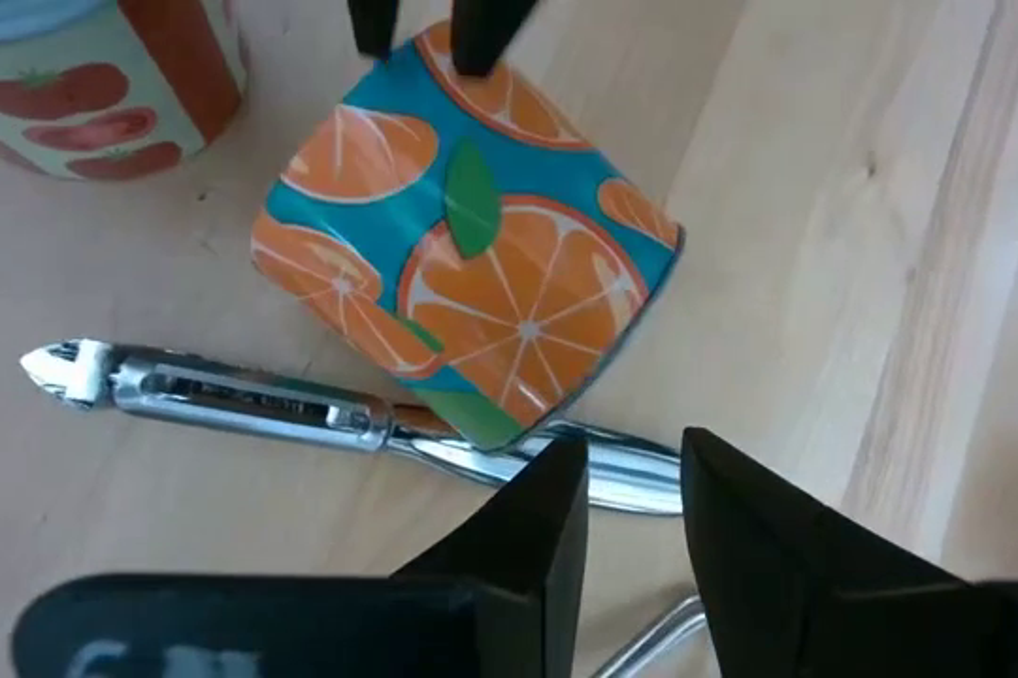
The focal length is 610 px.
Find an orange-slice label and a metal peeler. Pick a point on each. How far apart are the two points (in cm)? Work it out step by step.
Orange-slice label: pixel (468, 264), depth: about 10.3 cm
Metal peeler: pixel (249, 400), depth: about 13.1 cm
Offset in the image plane: about 5.8 cm
Depth offset = 13.1 - 10.3 = 2.8 cm
Total distance = sqrt(offset in the image plane^2 + depth offset^2) = sqrt(5.8^2 + 2.8^2) = 6.4 cm
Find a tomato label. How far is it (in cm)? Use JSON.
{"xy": [97, 76], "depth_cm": 9.8}
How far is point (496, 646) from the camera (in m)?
0.039
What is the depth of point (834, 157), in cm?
20.2
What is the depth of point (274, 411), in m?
0.132
